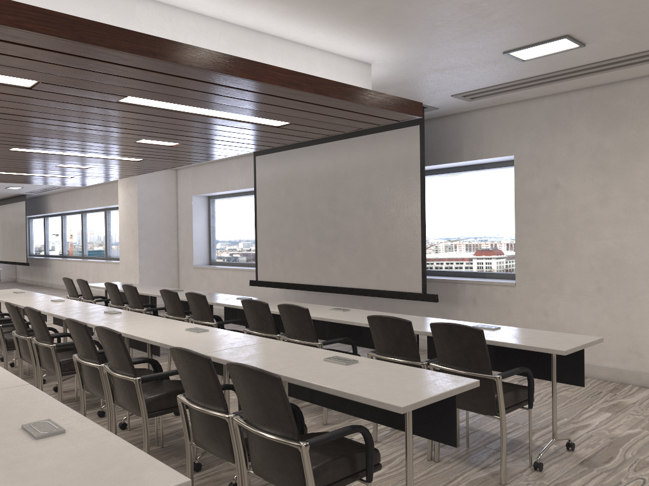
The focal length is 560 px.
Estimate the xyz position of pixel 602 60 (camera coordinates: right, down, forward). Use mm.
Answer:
(2358, -1554, 4770)

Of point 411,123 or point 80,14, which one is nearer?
point 80,14

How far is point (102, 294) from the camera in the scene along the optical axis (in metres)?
14.7

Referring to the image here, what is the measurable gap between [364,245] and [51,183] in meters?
5.90

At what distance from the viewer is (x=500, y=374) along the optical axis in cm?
327

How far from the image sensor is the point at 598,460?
3615 mm

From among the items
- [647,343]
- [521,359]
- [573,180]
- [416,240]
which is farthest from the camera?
[416,240]

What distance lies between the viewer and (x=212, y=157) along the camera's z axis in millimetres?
6883

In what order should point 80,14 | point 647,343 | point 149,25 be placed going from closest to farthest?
point 80,14 < point 149,25 < point 647,343

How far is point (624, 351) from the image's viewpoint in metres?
5.46

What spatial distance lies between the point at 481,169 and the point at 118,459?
6048mm

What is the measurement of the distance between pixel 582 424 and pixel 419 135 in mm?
3484

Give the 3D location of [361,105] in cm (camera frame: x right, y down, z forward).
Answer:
(28, -105, 429)

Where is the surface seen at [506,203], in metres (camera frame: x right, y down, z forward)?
(2.19, -0.48, 6.79)

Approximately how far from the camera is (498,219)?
271 inches

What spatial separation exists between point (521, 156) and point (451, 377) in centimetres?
415

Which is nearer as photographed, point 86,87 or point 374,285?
point 86,87

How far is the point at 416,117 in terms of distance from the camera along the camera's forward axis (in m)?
4.74

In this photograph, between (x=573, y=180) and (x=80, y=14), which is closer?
(x=80, y=14)

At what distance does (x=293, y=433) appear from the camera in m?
2.28

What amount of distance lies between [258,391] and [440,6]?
2.68 meters

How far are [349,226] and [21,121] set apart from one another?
12.9ft

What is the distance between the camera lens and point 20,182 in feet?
31.0
